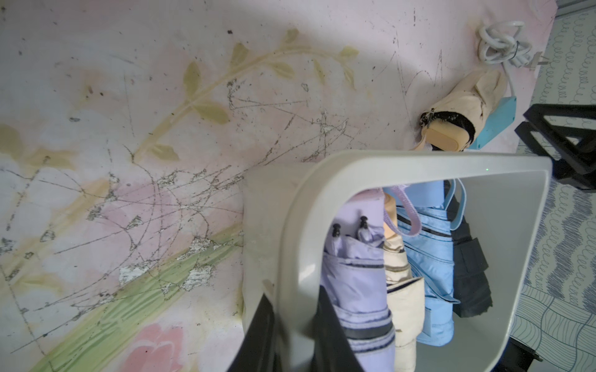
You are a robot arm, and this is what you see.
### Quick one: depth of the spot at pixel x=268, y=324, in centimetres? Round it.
About 7 cm from the camera.

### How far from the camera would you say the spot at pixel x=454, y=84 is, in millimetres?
Close to 354 mm.

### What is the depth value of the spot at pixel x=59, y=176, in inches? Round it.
Maybe 6 in.

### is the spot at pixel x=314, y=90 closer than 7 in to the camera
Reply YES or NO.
NO

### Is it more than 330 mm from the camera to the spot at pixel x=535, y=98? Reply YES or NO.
YES

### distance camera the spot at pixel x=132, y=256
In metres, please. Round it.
I'd estimate 0.17 m.

